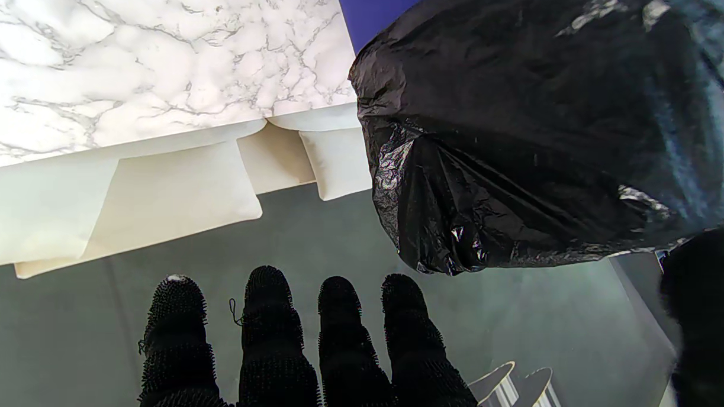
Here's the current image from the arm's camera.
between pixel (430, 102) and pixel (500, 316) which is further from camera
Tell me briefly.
Pixel (500, 316), I'd say.
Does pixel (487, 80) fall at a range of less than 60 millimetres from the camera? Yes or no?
No
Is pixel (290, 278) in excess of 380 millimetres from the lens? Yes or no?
Yes
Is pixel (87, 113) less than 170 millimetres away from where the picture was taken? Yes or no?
No
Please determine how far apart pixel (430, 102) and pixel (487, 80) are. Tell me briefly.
Approximately 29 millimetres.
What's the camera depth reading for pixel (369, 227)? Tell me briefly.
Looks like 664 millimetres.
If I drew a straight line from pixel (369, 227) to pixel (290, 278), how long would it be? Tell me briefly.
Approximately 193 millimetres.
